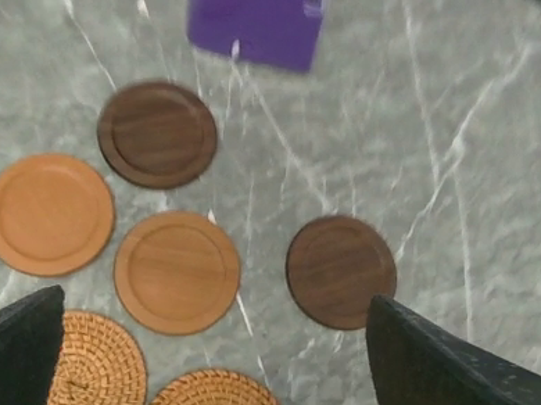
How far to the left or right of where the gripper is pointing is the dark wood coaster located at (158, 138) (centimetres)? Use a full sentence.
Seen from the wrist camera, the dark wood coaster located at (158, 138) is offset from the fingertips by 5.6 cm to the left.

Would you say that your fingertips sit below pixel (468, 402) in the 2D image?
No.

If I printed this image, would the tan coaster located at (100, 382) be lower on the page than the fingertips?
Yes.

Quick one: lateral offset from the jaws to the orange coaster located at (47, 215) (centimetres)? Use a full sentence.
The left/right displacement of the orange coaster located at (47, 215) relative to the tool tip is 12.9 cm to the left.

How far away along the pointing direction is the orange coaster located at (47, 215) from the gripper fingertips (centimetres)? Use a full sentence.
In the pointing direction, the distance still to close between the jaws and the orange coaster located at (47, 215) is 17.4 cm.

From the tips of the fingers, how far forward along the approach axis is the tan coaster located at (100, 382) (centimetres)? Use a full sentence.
For the fingertips to be even with the tan coaster located at (100, 382), the arm must advance 7.5 cm.

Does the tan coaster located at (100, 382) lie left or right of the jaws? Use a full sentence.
Relative to the gripper, the tan coaster located at (100, 382) is on the left.

